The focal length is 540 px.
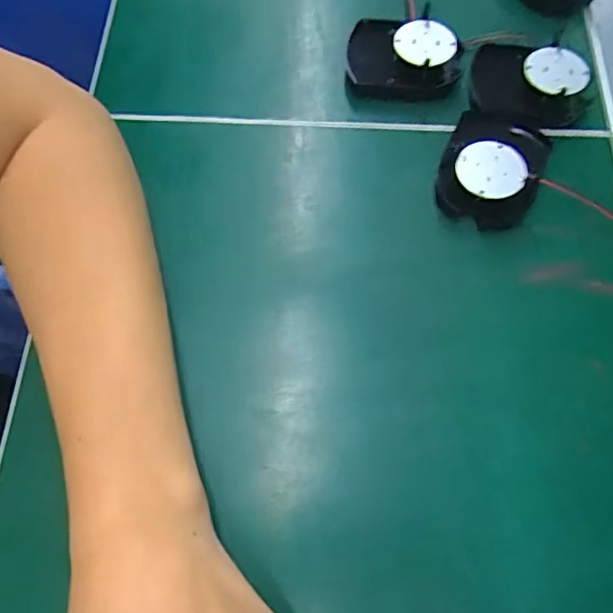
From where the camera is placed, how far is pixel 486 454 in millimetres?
265

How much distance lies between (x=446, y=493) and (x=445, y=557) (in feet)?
0.09

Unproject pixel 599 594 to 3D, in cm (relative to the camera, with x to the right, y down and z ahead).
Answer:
(13.4, 13.2, 24.7)

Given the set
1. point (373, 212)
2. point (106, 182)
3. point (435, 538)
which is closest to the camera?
point (435, 538)

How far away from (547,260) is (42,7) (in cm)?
68.9

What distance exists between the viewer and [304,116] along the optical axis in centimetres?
35.5

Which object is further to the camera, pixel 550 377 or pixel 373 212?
pixel 373 212

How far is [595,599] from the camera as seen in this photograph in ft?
0.81

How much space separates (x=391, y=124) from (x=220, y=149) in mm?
114

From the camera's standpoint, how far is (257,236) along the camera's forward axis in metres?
0.32

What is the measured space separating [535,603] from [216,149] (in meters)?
0.31

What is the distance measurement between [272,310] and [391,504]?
0.392 feet

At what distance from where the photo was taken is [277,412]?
0.935ft

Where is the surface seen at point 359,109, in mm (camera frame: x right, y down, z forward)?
(35, -130, 355)

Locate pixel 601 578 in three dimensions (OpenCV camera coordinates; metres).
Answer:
(0.137, 0.126, 0.250)

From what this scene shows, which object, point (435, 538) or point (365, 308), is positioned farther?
point (365, 308)

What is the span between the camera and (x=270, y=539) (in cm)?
26.4

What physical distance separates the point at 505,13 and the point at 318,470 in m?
0.37

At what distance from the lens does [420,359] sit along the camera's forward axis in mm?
286

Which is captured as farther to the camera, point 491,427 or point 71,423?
point 491,427

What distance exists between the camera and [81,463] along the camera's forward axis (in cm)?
22.5

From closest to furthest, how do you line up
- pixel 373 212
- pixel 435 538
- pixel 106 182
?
1. pixel 435 538
2. pixel 106 182
3. pixel 373 212

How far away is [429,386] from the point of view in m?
0.28
